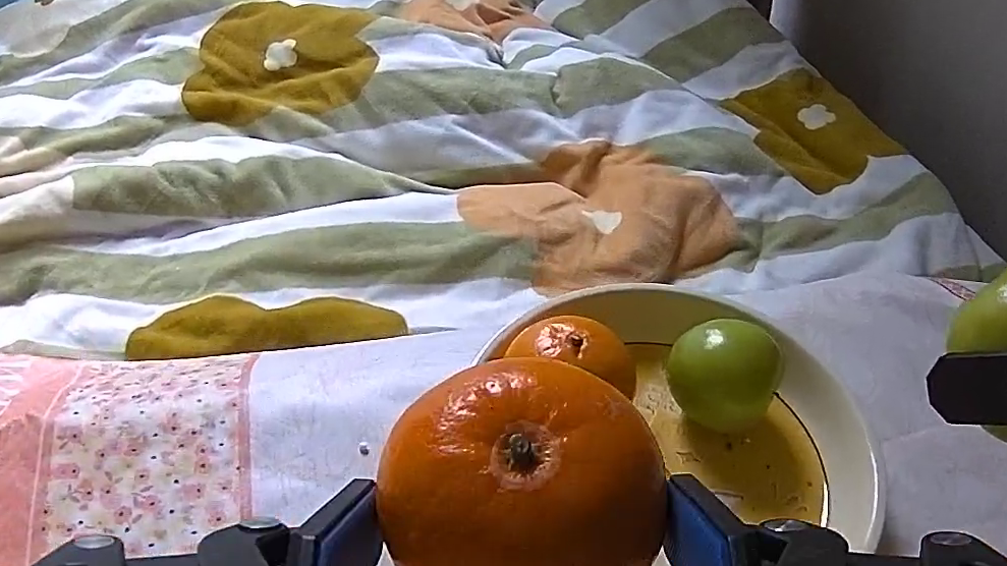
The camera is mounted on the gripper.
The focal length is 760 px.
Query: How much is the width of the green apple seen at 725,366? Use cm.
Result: It measures about 5.3 centimeters.
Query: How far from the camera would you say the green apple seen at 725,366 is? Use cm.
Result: The green apple seen at 725,366 sits about 33.9 centimeters away.
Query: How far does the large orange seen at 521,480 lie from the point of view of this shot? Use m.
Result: I'd say 0.127 meters.
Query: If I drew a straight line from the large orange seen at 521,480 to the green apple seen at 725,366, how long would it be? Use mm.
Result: Somewhere around 231 millimeters.
